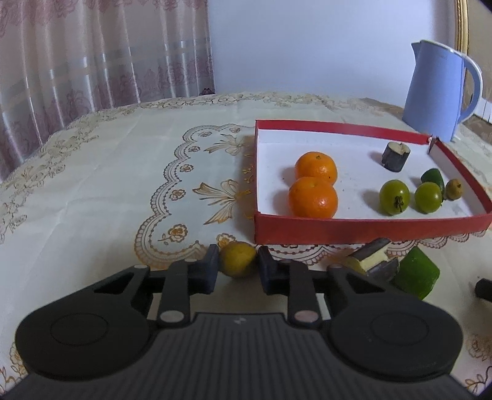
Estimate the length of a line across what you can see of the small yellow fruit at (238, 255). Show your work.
Actual size ≈ 2.3 cm
Edges: (238, 241), (238, 278)
Size in pixels = 278 - 241 = 37 px
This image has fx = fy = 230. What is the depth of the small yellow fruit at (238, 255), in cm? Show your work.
Depth = focal length · actual size / size in pixels = 230 · 2.3 / 37 = 14.3 cm
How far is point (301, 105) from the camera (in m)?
0.464
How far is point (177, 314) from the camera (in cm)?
6.2
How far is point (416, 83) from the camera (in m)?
0.365
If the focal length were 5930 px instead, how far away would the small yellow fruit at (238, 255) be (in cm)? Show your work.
Depth = focal length · actual size / size in pixels = 5930 · 2.3 / 37 = 368.6 cm
